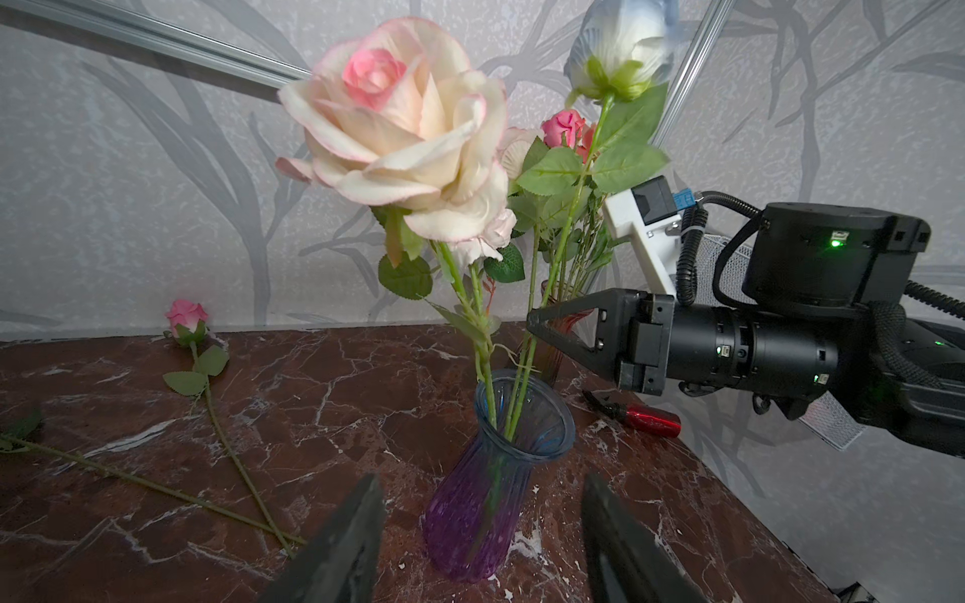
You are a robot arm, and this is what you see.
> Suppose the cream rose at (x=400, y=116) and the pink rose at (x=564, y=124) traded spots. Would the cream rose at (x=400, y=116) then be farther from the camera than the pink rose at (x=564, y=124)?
yes
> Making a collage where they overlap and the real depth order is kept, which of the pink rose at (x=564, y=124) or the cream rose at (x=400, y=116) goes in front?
the cream rose
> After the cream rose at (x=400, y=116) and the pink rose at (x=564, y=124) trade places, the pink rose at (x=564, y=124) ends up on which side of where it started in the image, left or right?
left
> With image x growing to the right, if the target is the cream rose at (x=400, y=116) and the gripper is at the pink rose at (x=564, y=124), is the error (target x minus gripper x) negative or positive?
negative
